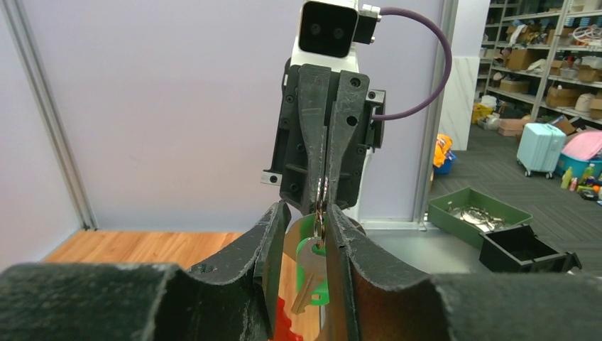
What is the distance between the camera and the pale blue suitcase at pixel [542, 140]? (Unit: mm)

Approx. 3085 mm

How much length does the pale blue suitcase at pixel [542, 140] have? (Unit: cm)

Approx. 51.1 cm

